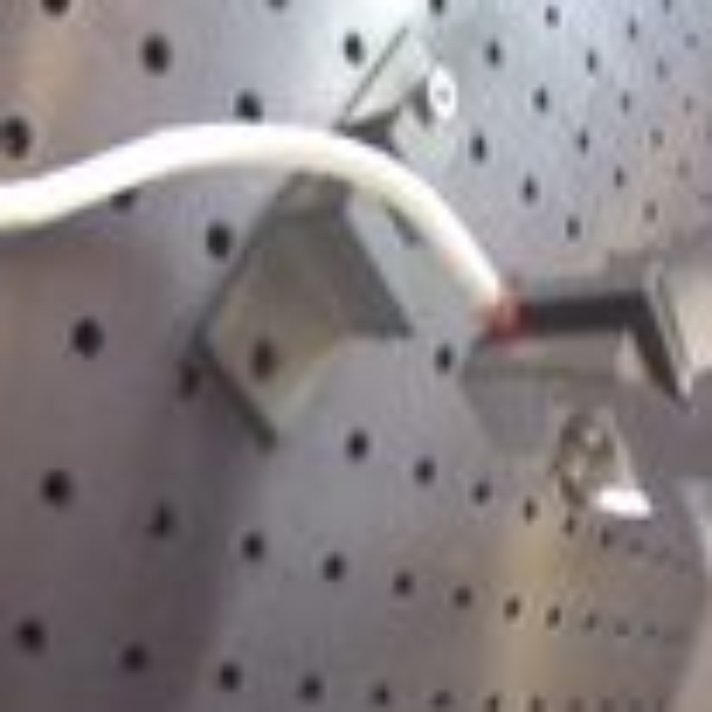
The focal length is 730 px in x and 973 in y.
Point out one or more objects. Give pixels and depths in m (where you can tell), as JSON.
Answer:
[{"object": "cable", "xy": [134, 169]}, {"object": "fixture", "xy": [314, 286], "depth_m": 0.176}]

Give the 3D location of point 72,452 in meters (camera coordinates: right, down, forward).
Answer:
(-0.059, 0.015, 0.144)

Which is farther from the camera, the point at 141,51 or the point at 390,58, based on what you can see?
the point at 390,58

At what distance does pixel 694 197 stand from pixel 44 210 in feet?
0.917

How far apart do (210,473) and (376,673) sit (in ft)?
0.225

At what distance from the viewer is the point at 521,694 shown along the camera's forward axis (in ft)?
0.777

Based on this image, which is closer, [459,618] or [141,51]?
[141,51]

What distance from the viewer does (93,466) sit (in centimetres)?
14.7

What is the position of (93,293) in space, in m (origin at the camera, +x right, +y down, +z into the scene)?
(-0.055, -0.010, 0.146)

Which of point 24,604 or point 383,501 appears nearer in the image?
point 24,604

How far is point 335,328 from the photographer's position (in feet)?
0.591

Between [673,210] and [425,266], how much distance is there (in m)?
0.151

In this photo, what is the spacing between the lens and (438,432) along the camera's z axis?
0.681ft

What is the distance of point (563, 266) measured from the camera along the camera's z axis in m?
0.242

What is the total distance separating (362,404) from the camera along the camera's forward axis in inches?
7.51

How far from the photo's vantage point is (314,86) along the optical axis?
17.9cm

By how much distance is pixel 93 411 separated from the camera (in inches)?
5.78

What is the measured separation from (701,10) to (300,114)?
24.1 cm
